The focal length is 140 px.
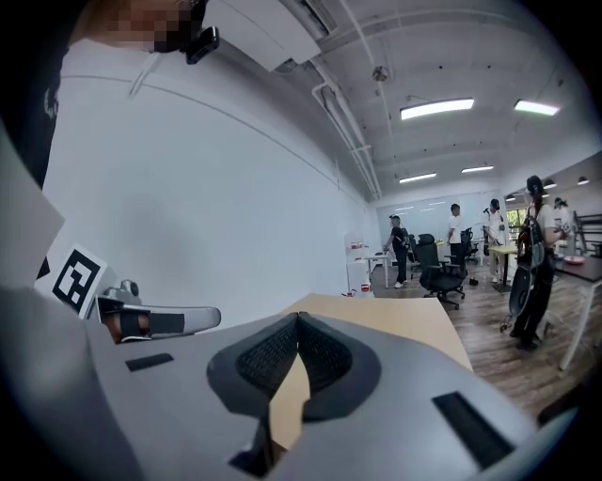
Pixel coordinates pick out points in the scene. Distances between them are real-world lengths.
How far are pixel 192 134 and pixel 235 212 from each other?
0.478 m

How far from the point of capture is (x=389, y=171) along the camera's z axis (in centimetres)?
407.5

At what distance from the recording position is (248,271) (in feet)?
2.461

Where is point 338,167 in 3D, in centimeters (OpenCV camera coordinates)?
(64.0, -127.6, 228.7)

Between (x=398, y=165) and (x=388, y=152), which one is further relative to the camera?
(x=398, y=165)

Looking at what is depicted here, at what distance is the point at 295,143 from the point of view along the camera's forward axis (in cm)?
130.0

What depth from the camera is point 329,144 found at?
7.082ft

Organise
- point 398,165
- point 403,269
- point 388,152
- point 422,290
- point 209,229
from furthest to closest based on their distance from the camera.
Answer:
1. point 398,165
2. point 388,152
3. point 403,269
4. point 422,290
5. point 209,229

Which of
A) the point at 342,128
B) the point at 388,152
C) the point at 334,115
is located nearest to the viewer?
the point at 334,115

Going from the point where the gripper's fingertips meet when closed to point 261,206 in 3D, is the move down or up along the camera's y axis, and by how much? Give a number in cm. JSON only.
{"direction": "up", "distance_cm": 27.1}

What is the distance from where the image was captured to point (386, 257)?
272.9 cm

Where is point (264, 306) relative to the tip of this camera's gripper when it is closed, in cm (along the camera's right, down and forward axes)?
(-21.8, 35.4, 70.1)

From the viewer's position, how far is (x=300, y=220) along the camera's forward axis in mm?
1222

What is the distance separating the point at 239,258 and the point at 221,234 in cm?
15.8

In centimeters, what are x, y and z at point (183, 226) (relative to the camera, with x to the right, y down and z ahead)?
(-49.5, -5.7, 49.6)

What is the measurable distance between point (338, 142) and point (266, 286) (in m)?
3.082

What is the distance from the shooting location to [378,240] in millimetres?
4575

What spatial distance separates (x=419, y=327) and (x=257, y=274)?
885mm

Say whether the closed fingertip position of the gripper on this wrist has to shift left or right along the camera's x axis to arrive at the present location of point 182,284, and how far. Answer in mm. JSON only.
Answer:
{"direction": "left", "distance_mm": 480}

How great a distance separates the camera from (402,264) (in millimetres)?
2797

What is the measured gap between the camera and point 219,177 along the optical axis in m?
0.645

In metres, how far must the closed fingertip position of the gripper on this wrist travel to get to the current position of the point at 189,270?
0.611

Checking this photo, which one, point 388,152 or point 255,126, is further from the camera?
point 388,152

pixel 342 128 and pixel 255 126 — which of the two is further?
pixel 342 128

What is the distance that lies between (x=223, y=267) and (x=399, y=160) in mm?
5221

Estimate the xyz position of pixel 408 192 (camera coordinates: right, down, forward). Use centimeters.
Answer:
(354.7, -160.3, 392.0)

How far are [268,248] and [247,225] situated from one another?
0.657ft
